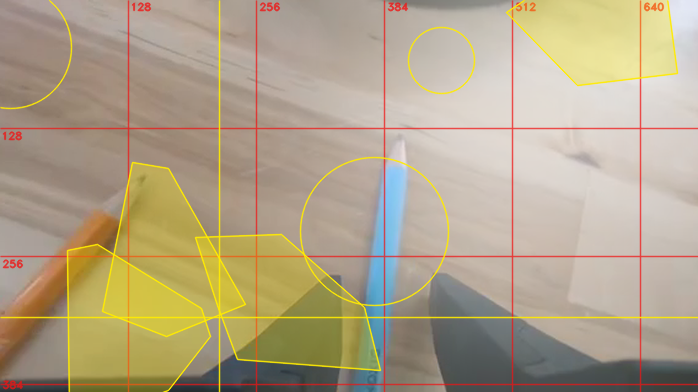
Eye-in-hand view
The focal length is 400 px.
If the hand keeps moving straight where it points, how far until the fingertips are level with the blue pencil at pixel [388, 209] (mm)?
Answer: 14 mm
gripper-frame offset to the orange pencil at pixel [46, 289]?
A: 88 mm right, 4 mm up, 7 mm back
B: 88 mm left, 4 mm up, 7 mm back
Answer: B: 88 mm left, 4 mm up, 7 mm back
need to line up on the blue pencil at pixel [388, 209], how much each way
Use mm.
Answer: 1 mm right, 19 mm up
